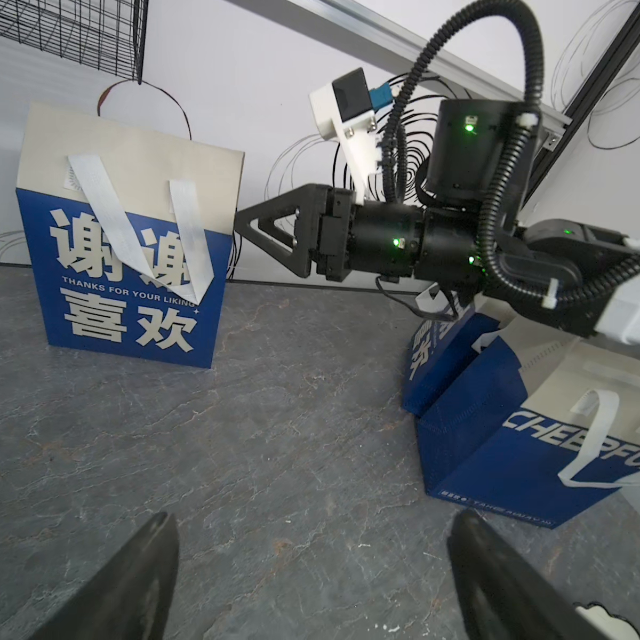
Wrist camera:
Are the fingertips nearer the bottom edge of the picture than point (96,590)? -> No.
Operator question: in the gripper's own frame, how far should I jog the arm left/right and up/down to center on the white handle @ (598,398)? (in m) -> You'd move 0.285 m right and 0.135 m down.
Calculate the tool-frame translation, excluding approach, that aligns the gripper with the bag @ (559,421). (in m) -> The gripper should go 0.259 m right and 0.166 m down.
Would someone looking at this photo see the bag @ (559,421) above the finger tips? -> Yes.
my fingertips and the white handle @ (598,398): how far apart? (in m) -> Something like 0.386 m.
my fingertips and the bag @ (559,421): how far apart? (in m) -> Something like 0.383 m.
